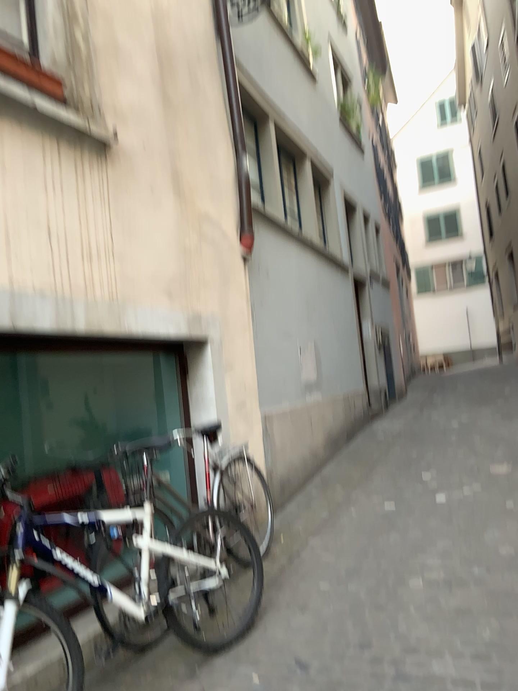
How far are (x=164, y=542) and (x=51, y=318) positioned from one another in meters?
1.42

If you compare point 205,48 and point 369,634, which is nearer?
point 369,634

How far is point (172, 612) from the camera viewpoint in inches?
105

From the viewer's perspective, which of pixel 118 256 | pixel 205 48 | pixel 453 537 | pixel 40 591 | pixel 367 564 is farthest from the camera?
pixel 205 48

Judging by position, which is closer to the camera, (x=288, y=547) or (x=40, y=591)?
(x=40, y=591)

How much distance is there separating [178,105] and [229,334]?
1.65 meters

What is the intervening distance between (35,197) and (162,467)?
1.96 metres

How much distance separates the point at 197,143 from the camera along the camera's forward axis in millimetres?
4211

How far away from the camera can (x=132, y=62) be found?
3557 millimetres

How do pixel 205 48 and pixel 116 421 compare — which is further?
pixel 205 48

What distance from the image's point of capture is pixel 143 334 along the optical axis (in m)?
3.37

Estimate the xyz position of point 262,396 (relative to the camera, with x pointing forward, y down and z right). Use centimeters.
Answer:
(480, 44, 1)

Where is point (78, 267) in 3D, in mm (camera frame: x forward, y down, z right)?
(2943, -387, -922)

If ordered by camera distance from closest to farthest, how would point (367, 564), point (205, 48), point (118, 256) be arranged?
point (118, 256) < point (367, 564) < point (205, 48)

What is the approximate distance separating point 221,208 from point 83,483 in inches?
96.6

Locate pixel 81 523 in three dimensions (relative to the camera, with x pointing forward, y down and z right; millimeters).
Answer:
(2586, 803, -799)

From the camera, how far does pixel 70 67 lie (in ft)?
10.3

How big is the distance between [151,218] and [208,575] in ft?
6.77

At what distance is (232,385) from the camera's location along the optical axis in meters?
4.27

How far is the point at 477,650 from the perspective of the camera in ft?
8.07

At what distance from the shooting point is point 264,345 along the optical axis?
16.3 feet

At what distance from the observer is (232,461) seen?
399 centimetres

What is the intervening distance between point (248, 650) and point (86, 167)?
2.54 meters
